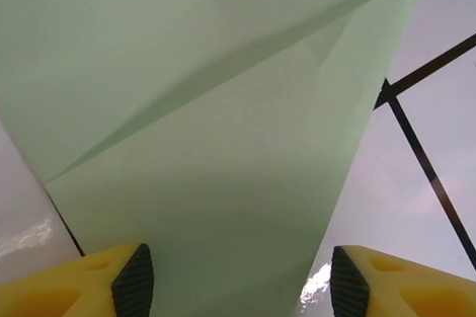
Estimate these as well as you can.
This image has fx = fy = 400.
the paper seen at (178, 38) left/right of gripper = left
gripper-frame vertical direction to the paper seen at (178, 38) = up
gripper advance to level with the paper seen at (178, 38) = 0.038 m
